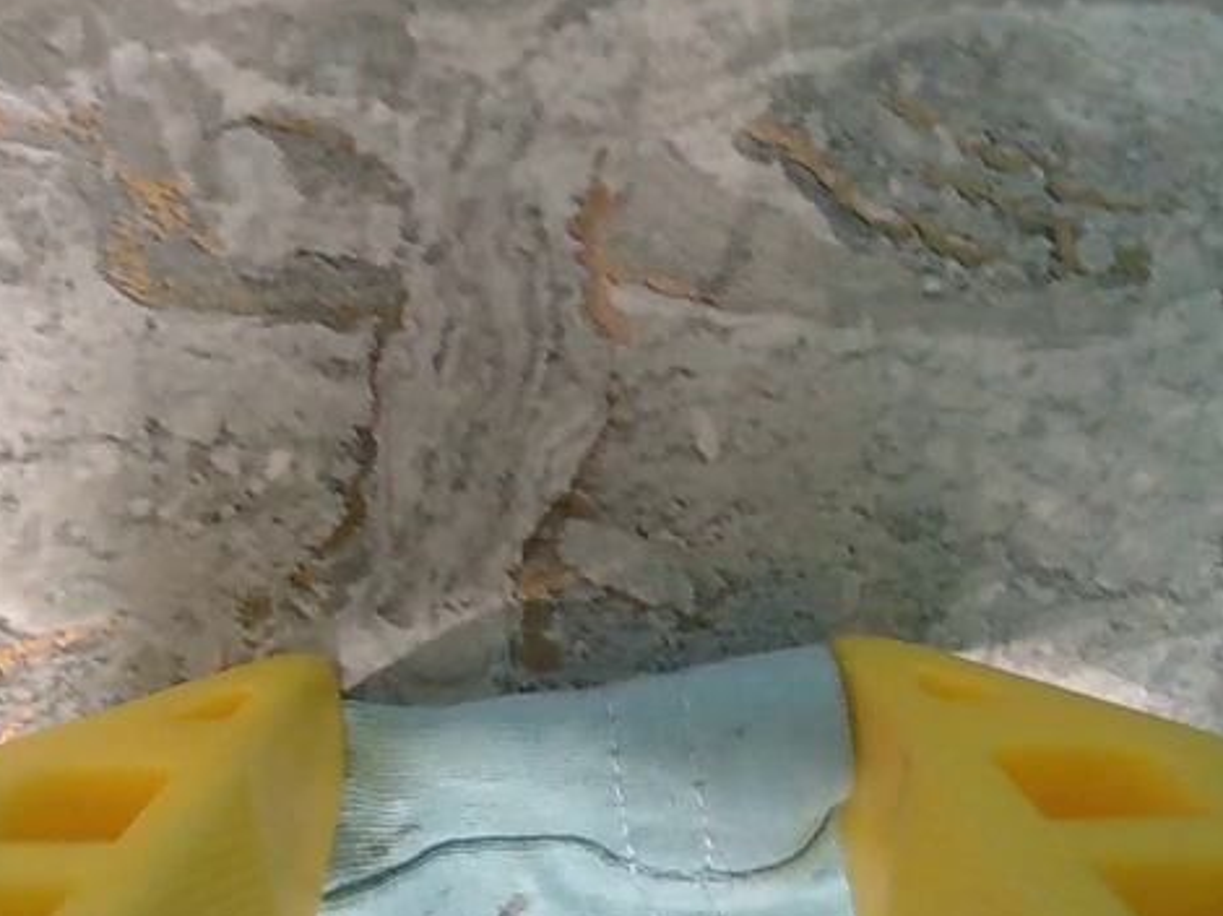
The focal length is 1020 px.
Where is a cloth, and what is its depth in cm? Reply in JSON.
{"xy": [659, 802], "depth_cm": 8.8}
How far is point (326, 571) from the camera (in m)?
0.091
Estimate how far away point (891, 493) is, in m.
0.095
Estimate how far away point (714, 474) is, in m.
0.093
